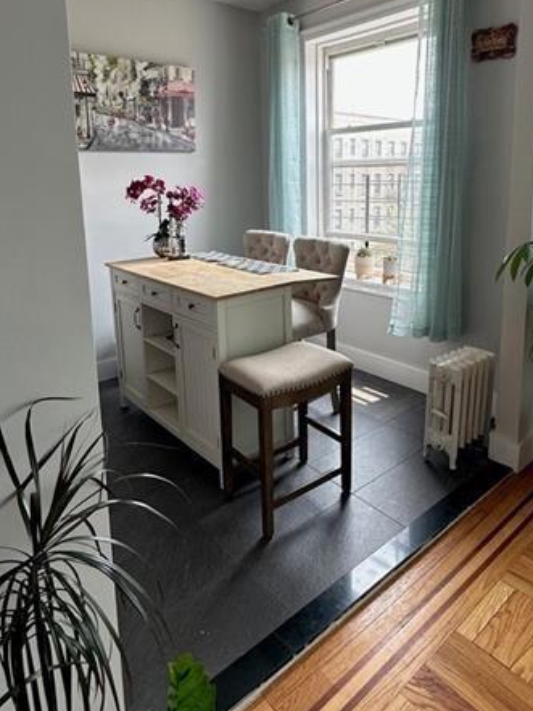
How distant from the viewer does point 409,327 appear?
2666 millimetres

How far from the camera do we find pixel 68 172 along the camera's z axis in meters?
0.85

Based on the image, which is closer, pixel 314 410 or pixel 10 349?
pixel 10 349

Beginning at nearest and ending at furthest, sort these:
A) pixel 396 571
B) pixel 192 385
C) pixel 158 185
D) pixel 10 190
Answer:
1. pixel 10 190
2. pixel 396 571
3. pixel 192 385
4. pixel 158 185

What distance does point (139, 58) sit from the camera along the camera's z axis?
289 centimetres

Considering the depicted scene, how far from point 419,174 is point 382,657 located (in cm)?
210

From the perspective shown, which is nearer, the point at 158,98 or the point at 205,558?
the point at 205,558

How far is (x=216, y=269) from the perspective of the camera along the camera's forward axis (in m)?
2.45

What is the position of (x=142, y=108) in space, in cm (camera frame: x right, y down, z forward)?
(-83, -166, 299)

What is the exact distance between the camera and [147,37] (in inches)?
114

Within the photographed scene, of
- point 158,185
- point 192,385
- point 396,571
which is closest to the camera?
point 396,571

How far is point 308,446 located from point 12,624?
1.83 meters

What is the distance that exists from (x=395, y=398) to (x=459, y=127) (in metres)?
1.58

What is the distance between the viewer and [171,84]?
3.04 metres

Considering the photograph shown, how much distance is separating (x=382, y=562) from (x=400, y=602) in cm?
15

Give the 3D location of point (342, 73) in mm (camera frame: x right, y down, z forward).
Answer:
(542, -2031, 3086)

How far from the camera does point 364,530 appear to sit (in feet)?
6.53

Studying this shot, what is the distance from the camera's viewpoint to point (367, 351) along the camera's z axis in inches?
130

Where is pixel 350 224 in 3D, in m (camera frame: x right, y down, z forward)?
(0.62, -0.98, 3.37)

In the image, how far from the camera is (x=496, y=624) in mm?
1608

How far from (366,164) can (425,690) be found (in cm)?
276

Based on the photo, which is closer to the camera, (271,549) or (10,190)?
(10,190)

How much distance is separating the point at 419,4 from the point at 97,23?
1961mm
